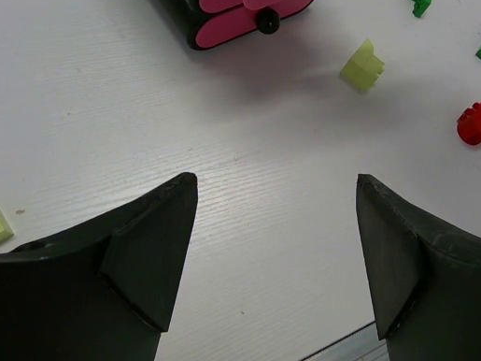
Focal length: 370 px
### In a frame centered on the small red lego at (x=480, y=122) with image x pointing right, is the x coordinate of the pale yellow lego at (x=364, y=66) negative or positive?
negative

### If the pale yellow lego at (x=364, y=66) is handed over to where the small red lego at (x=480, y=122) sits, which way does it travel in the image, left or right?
right

